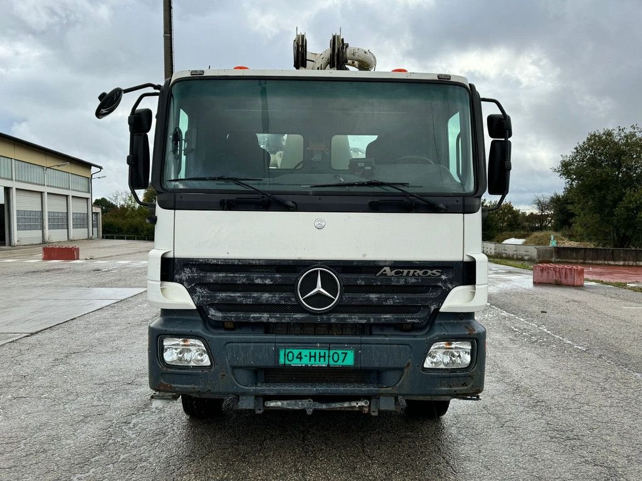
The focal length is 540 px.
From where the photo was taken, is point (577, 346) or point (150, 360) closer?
point (150, 360)

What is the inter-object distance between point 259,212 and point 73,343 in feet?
16.7

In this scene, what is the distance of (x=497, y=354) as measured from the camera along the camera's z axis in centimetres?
679

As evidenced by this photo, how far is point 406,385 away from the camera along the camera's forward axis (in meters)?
3.32

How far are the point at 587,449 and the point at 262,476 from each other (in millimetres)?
2245

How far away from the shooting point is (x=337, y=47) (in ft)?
17.4

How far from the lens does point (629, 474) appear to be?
3.37m

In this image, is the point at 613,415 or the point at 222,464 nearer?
the point at 222,464

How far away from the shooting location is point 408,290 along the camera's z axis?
3453 mm

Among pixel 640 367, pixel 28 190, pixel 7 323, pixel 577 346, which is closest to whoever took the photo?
pixel 640 367

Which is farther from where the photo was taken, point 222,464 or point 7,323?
point 7,323

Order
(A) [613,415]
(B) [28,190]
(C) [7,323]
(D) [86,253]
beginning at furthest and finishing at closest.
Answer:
(B) [28,190] > (D) [86,253] > (C) [7,323] > (A) [613,415]

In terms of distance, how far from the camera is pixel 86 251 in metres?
33.3

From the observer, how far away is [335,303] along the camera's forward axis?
335 cm

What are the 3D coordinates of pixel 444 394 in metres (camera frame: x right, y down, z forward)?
(0.77, 0.96, 3.37)

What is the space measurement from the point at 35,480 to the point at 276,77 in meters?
2.95

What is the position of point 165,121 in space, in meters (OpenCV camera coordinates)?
(-1.04, -0.80, 3.64)

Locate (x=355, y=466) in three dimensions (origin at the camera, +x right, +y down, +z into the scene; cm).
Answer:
(22, 143, 343)

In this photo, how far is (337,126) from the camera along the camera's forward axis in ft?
12.1

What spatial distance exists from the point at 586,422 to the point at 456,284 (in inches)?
74.8

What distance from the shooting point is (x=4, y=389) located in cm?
517

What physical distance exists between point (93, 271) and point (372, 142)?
678 inches

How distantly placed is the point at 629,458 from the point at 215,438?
9.22ft
